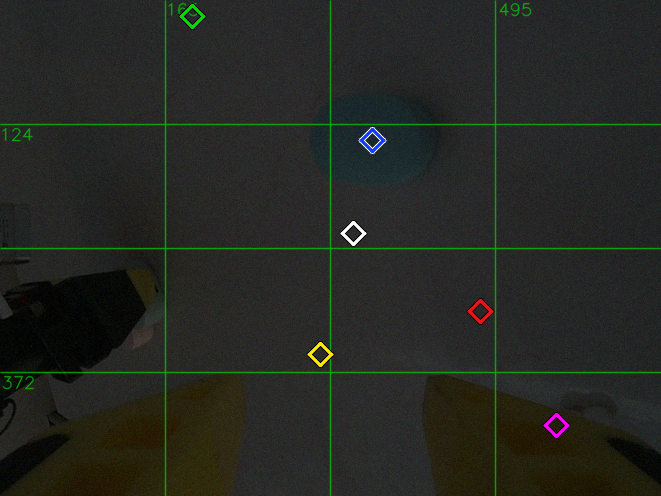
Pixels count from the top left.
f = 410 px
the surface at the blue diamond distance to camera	18cm
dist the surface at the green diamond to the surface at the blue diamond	17cm
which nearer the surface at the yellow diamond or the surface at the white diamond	The surface at the white diamond
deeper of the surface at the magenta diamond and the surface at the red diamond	The surface at the red diamond
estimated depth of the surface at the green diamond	26cm
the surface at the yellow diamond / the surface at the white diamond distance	9cm
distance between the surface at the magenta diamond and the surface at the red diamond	13cm
